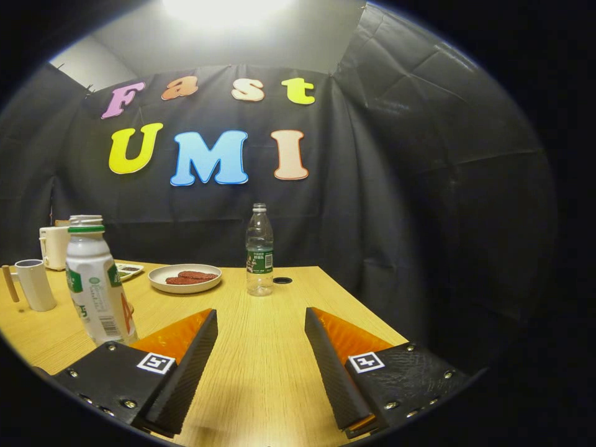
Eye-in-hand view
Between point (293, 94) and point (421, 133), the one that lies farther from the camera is point (293, 94).
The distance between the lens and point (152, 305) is 290 millimeters.
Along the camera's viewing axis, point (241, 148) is 883 millimeters out.
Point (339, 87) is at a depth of 1012 millimeters.
